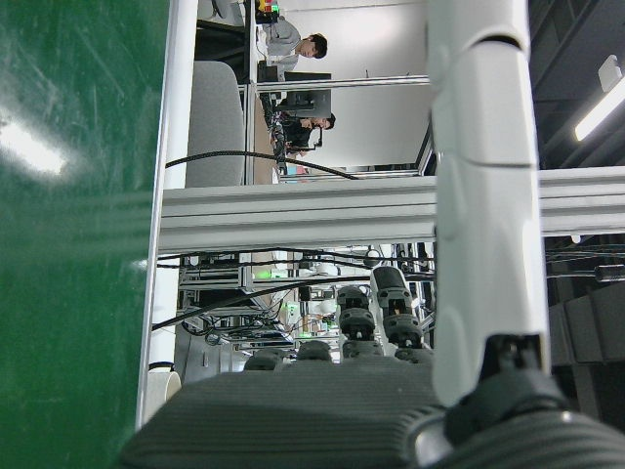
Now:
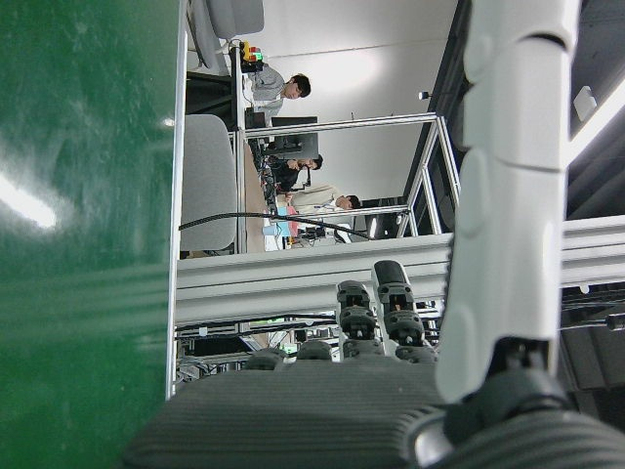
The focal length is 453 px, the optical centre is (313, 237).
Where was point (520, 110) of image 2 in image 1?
moved
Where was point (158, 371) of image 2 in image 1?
[138, 277]
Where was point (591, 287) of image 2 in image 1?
[583, 237]
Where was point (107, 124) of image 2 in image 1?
[87, 18]
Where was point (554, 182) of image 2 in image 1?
moved
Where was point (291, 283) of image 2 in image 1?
[282, 217]
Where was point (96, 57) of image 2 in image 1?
out of view
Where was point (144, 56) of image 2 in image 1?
out of view
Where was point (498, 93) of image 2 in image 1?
moved
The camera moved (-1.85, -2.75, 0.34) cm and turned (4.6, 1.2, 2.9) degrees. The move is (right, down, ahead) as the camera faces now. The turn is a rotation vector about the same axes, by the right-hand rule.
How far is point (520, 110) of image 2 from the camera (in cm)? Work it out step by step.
Match in image 1: it moved, so can't triangulate
Estimated depth ≈ 7.1 cm
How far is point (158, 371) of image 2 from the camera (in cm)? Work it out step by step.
Match in image 1: (138, 277)
Lens distortion: small
With the camera's turn undone = (138, 277) rotated by (-4.6, -1.2, -2.9) degrees = (128, 324)
Shift in y = 324 - 371 = -47 px
Pixels from centre = 324 - 237 = 87 px
Depth = (focal length * move down - pixels from centre * move ahead) / shift = (453 * (-2.75) - 87 * 0.34) / (-47) = (-1245.75 - 29.58) / (-47) = -1275.33 / (-47) = 27.1 cm
